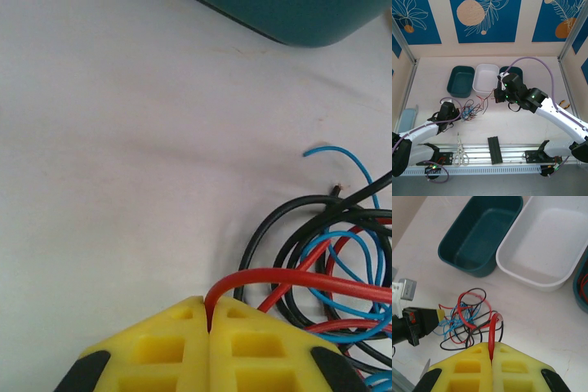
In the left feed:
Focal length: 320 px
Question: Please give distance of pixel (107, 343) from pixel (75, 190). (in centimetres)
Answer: 5.9 centimetres

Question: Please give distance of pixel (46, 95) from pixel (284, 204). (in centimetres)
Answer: 9.9 centimetres

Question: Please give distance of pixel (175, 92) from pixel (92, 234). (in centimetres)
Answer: 6.4 centimetres

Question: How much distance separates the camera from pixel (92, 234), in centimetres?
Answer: 11.0 centimetres

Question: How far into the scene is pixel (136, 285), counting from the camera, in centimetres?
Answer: 11.3 centimetres

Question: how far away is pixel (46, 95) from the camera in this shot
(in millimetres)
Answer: 112 millimetres

